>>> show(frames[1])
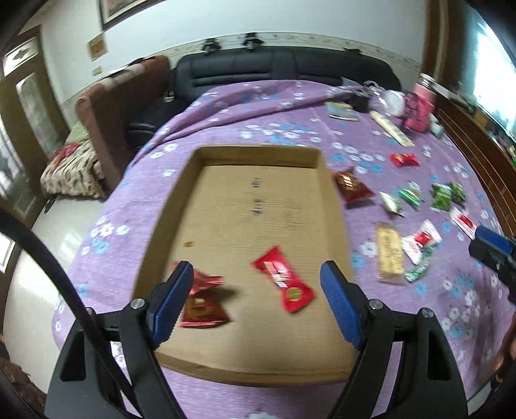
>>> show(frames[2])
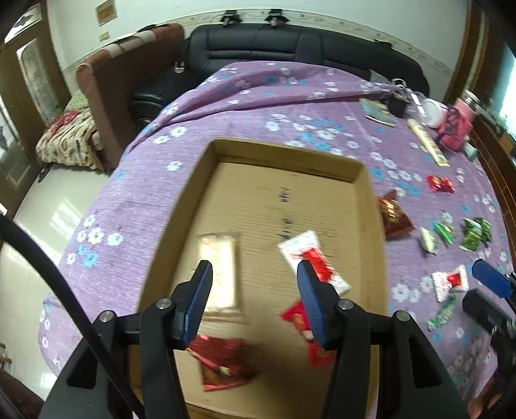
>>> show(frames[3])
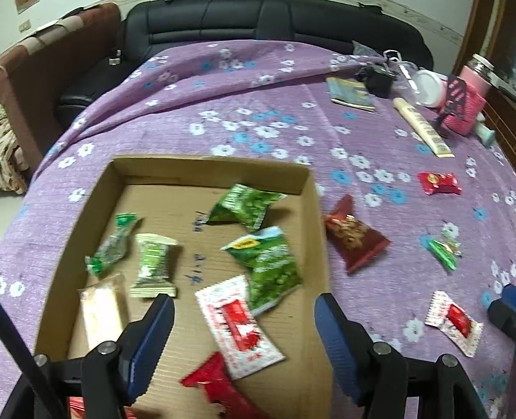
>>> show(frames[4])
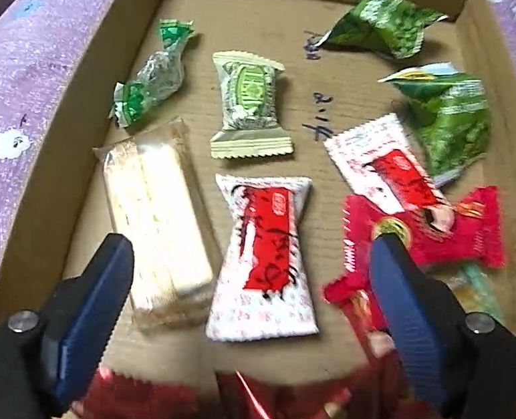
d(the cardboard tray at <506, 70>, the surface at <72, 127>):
210 mm
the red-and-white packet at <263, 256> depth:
146 mm
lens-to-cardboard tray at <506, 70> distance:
170 mm
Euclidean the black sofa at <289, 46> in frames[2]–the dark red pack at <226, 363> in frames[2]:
1486 mm
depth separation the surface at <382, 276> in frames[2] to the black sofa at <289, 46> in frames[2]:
843 mm
